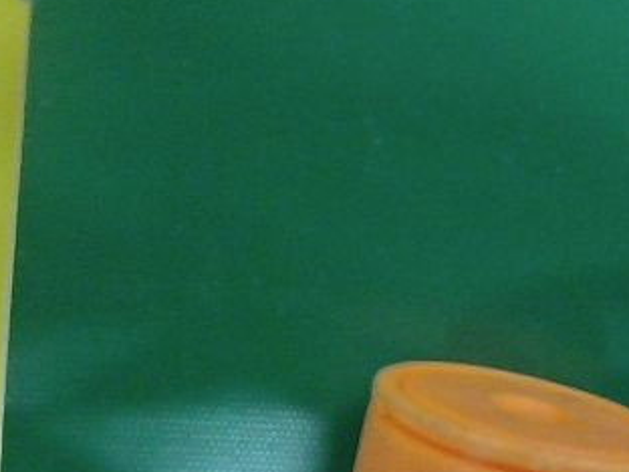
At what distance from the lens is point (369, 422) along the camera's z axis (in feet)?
0.451

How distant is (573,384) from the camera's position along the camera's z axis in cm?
14.7

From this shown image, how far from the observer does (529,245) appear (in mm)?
145

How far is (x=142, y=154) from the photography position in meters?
0.144

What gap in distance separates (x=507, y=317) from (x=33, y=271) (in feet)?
0.237

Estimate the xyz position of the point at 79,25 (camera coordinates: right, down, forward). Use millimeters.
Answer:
(-33, -30, 142)

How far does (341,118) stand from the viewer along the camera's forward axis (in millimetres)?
143

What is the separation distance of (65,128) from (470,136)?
6.0 centimetres

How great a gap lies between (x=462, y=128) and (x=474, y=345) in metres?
0.034

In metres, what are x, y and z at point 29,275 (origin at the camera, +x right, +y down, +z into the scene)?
(-0.042, 0.006, 0.145)

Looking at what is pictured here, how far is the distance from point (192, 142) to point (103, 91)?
0.014 m

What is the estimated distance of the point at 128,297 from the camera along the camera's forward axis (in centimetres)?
14.5

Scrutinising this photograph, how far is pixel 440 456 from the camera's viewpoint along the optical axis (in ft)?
0.413

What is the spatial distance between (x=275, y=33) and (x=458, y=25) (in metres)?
0.027

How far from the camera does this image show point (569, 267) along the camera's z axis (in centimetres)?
14.5

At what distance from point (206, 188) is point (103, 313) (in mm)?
24

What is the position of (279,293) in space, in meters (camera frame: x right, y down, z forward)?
(-0.005, 0.009, 0.146)

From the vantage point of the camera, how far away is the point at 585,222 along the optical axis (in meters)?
0.145
